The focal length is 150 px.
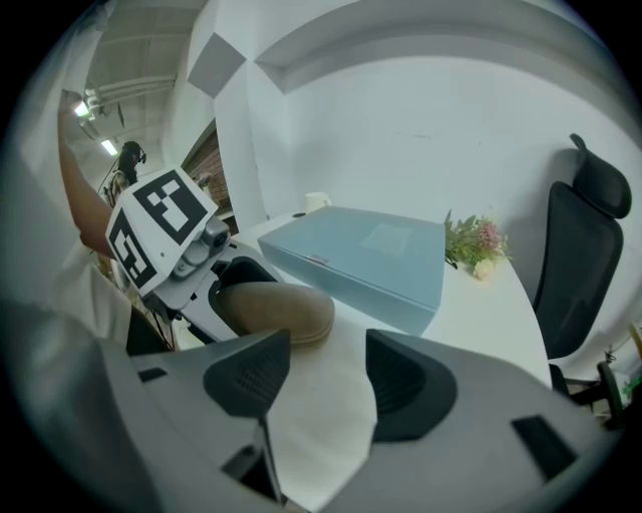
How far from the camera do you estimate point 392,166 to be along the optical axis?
0.461 meters

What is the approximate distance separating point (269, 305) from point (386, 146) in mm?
586

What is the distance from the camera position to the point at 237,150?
1.946 ft

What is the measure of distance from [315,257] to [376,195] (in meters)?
0.446

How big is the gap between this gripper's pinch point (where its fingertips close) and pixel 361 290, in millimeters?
93

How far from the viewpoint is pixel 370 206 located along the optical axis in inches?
22.79

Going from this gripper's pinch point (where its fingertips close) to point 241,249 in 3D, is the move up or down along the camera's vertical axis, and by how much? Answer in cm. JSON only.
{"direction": "up", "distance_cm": 5.8}

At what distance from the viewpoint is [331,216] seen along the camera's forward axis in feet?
1.196

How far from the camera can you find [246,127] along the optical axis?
0.492m

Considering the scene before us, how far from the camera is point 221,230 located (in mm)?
132

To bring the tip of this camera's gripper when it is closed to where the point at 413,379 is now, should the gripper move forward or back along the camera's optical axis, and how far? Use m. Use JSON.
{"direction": "back", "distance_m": 0.050}

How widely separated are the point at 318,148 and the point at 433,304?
69.3 centimetres

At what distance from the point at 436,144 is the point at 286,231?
1.734 feet

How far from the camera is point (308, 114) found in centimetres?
51.8

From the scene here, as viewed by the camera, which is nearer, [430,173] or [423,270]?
[423,270]

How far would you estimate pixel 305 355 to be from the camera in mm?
161

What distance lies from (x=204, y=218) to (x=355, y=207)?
1.901ft

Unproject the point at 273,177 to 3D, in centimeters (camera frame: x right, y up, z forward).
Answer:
(-23.4, 35.2, 63.5)

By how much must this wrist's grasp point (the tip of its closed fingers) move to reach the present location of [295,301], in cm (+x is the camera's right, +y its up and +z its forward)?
(-2.2, 0.5, 4.2)

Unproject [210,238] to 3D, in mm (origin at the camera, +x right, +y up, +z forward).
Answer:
(-108, 14, 123)

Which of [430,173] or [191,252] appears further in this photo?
[430,173]

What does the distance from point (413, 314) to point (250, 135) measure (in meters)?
0.782

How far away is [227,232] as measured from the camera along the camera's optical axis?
0.143 meters

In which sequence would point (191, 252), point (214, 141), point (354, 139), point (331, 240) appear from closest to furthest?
point (191, 252)
point (331, 240)
point (354, 139)
point (214, 141)

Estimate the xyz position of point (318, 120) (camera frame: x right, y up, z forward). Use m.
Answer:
(-0.023, 0.561, 0.513)

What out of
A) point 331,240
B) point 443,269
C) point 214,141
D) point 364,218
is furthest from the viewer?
point 214,141

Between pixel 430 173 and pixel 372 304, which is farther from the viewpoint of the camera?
pixel 430 173
